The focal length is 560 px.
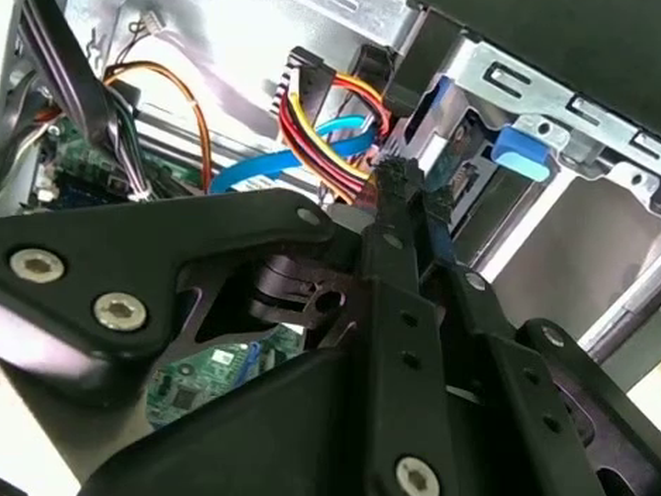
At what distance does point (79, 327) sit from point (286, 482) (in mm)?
30

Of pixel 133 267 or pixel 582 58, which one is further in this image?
pixel 582 58

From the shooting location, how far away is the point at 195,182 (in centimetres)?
33.2

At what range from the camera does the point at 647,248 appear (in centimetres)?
19.8

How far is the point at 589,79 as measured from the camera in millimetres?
134

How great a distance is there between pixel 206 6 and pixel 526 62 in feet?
0.669

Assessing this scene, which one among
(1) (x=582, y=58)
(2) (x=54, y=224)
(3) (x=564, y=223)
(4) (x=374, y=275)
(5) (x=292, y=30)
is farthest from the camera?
(5) (x=292, y=30)

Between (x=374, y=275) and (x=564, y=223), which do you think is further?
(x=564, y=223)

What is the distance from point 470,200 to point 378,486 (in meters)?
0.128

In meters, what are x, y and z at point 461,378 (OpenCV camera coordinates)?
(0.025, 0.025, 0.105)

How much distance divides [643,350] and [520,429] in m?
0.128

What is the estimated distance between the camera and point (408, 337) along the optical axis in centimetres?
8.6

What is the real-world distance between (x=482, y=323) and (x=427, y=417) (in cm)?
4.3

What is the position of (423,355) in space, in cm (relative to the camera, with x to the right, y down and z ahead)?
(1.4, 1.6, 8.4)

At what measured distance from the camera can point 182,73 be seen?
306 millimetres

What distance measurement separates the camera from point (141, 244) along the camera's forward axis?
3.28 inches

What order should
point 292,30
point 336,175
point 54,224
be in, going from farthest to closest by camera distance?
point 292,30, point 336,175, point 54,224

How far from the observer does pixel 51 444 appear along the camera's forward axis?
0.210 feet

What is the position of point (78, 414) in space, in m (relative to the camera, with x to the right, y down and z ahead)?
(-0.030, 0.020, 0.068)

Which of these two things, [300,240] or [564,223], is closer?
[300,240]

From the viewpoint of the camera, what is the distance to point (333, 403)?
0.260ft

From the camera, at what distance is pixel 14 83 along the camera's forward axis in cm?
21.9

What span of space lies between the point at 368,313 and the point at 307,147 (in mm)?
89
